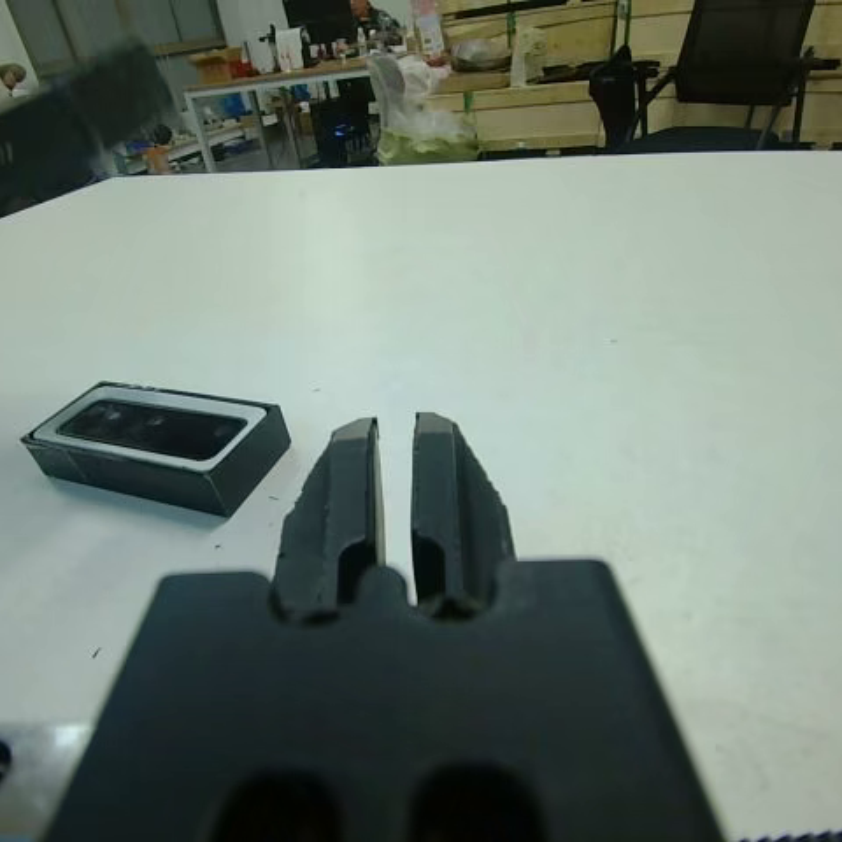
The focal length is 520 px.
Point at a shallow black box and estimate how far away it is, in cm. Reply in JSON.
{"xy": [213, 486], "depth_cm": 19.6}
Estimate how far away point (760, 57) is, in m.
1.700
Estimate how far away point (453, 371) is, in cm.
26.7
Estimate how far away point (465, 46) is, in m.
2.486
